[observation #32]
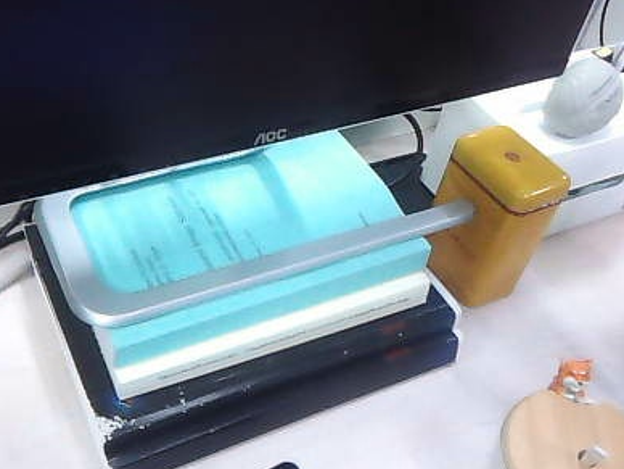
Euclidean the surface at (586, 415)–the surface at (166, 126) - 33.0 cm
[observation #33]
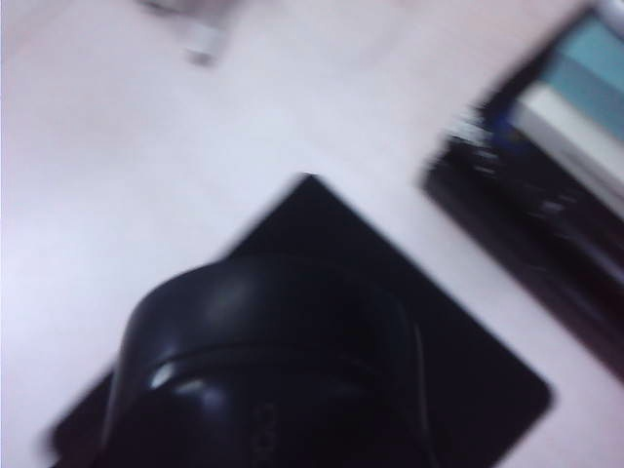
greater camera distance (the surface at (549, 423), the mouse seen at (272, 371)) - the surface at (549, 423)
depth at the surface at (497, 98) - 20.6 cm
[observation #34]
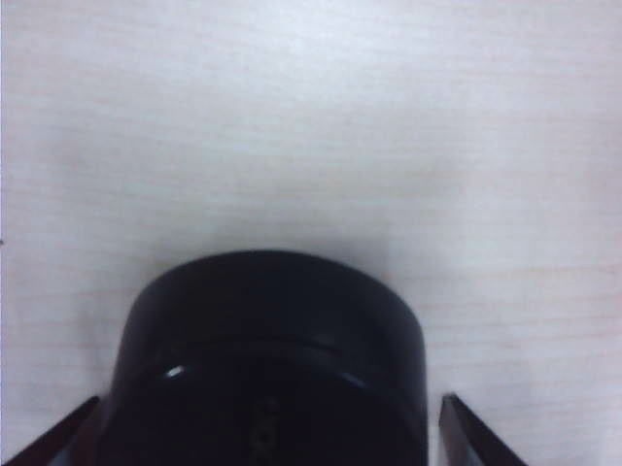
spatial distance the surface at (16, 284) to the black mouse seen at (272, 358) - 6.7 cm
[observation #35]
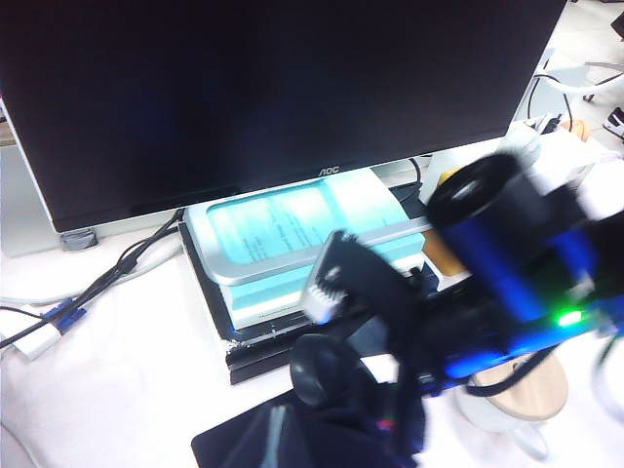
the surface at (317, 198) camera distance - 58.7 cm
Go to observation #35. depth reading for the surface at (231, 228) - 53.2 cm
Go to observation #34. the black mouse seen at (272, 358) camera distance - 6.9 cm
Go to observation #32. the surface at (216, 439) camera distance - 51.1 cm
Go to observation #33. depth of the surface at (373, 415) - 7.0 cm
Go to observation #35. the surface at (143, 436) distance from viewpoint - 45.2 cm
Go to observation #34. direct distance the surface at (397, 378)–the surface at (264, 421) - 2.4 cm
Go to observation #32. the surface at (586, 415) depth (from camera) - 49.7 cm
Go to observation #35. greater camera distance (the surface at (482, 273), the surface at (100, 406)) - the surface at (100, 406)
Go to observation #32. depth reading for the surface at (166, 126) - 43.2 cm
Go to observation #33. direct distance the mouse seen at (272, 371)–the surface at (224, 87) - 26.3 cm
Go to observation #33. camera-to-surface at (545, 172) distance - 19.4 cm
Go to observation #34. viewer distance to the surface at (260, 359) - 6.9 cm
